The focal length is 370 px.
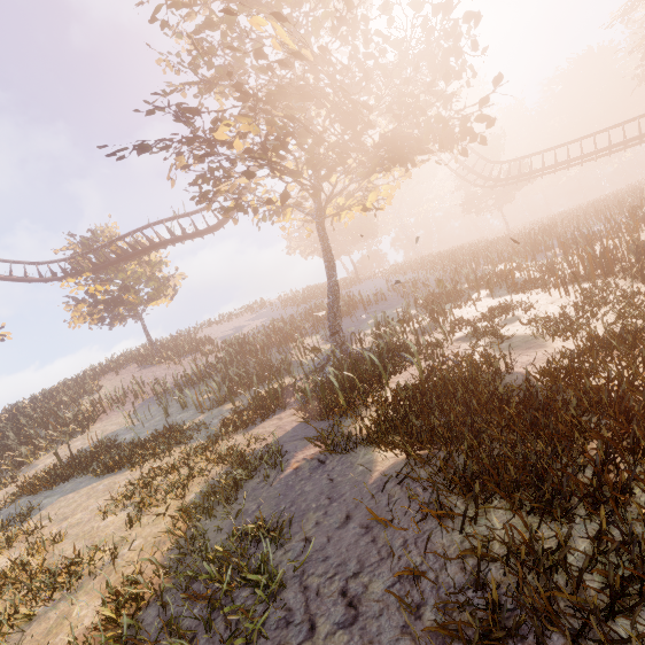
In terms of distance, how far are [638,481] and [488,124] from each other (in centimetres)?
1097

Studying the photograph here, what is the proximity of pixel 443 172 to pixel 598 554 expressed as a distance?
65.9 metres

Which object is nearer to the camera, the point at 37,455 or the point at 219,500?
the point at 219,500

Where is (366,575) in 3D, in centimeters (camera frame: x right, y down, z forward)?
(48, 272, 397)

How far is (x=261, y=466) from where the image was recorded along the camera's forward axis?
8.02 meters

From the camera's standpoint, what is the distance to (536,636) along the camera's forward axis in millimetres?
2502

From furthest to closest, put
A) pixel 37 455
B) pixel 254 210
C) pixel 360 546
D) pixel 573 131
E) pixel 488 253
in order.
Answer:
pixel 573 131 > pixel 488 253 > pixel 37 455 > pixel 254 210 > pixel 360 546

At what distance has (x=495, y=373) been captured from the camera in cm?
742

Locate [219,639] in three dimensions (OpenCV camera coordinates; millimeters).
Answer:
(-1034, 3221, 3809)

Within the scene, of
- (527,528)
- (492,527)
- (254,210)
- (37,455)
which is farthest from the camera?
(37,455)

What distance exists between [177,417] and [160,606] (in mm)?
11492

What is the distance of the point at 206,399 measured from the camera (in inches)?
652

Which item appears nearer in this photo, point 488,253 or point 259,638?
point 259,638

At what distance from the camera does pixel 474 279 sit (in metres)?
16.8

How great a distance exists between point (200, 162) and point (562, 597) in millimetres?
13132

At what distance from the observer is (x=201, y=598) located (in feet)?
15.3

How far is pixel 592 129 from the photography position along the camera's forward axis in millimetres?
68754

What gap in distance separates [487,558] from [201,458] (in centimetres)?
802

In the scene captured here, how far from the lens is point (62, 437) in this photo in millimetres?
18155

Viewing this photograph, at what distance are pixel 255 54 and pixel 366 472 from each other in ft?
33.0

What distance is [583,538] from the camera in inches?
132

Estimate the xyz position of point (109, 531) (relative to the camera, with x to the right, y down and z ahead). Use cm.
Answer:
(-413, 407, 734)

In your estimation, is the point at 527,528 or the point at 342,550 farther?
the point at 342,550
